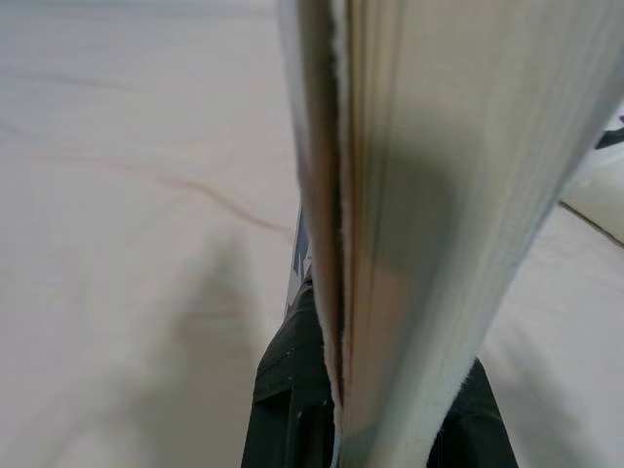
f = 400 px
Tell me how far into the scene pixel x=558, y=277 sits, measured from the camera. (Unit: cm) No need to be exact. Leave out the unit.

47

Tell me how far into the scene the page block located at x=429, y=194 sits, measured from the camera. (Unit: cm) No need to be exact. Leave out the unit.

5

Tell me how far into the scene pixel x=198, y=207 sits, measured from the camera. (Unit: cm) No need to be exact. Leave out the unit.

48

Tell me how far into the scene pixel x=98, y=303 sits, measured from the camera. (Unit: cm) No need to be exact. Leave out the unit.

39

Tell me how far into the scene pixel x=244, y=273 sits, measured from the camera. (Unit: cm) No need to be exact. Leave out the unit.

43

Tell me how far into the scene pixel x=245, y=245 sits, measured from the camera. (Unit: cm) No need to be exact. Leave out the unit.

45

